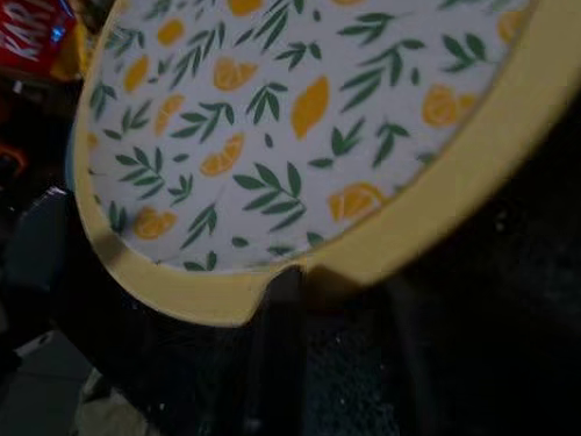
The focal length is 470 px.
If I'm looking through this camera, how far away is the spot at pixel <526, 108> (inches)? The camera is 3.2 inches from the spot at pixel <526, 108>.
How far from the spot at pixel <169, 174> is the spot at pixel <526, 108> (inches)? It comes to 4.9 inches.
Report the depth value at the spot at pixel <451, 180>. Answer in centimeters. Depth: 8.9 centimeters.
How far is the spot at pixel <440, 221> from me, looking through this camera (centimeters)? I'd estimate 8.9 centimeters.
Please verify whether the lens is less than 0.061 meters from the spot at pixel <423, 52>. no
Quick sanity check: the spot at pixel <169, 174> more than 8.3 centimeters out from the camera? yes
